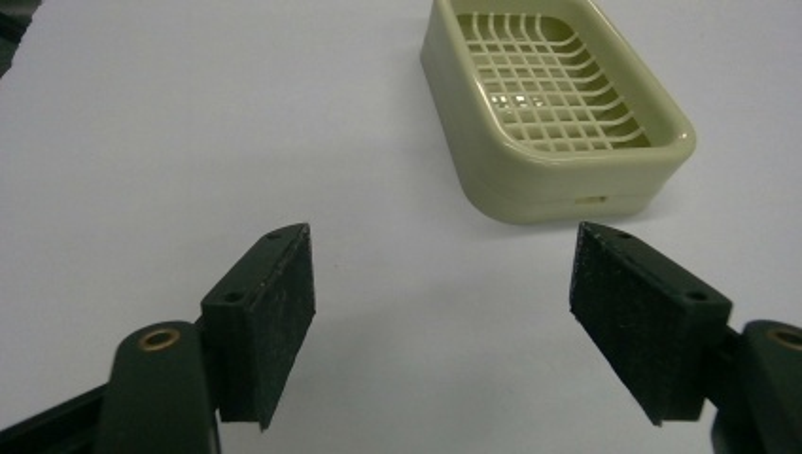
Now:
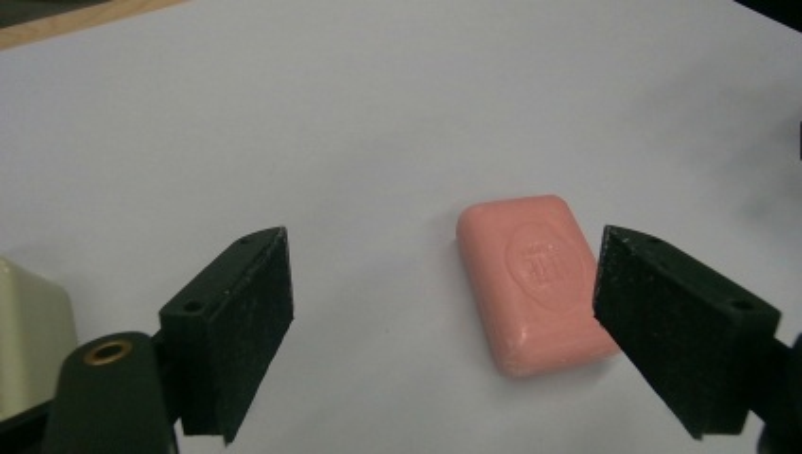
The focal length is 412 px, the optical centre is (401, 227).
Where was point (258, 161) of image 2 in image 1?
[687, 24]
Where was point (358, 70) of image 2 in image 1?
out of view
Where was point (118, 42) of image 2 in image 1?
out of view
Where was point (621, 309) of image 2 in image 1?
on the gripper
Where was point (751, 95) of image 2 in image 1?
out of view
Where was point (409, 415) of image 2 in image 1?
out of view
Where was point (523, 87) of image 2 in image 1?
out of view
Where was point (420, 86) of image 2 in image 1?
out of view
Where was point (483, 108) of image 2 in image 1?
out of view
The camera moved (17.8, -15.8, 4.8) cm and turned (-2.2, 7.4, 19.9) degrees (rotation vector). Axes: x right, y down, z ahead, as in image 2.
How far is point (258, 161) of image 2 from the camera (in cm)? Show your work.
In image 1: (687, 24)
Lens distortion: small
Corrected for the turn = (687, 24) rotated by (2.2, -7.4, -19.9) degrees = (538, -55)
Parallax in x = 538 - 258 = 280 px
Pixels from centre = 538 - 401 = 137 px
Depth = (focal length · move right - pixels from centre · move ahead) / parallax = (412 · 17.8 - 137 · 4.8) / 280 = (7333.6 - 657.6) / 280 = 6676 / 280 = 23.8 cm
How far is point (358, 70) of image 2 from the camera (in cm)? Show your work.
In image 1: out of view, so can't triangulate
Estimated depth ≈ 28.2 cm
